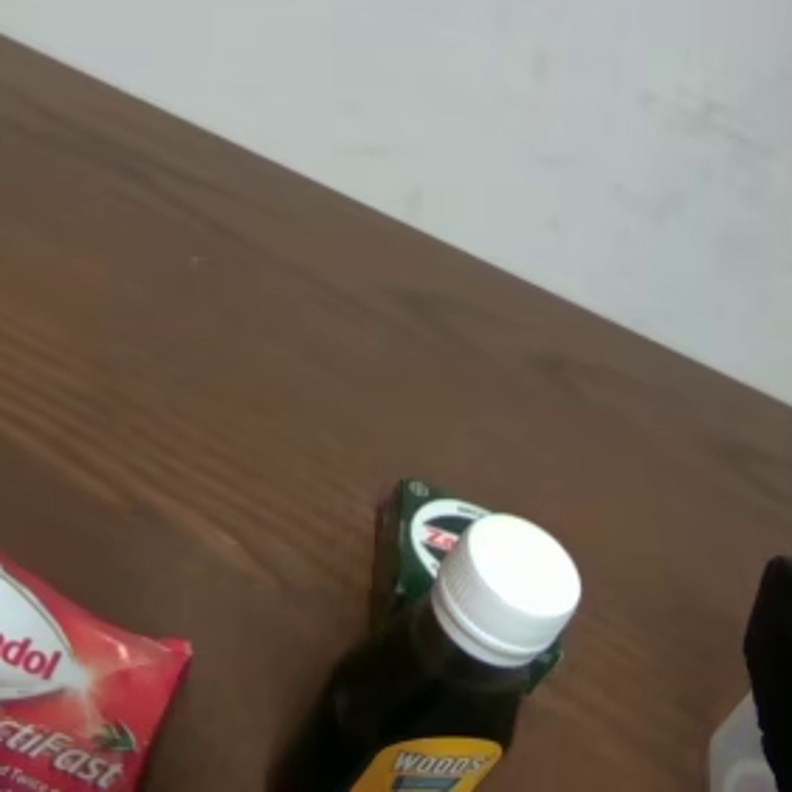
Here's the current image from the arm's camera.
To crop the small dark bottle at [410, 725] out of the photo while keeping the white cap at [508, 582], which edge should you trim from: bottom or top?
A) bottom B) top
A

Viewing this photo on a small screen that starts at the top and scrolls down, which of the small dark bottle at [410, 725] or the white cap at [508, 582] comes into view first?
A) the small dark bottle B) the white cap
B

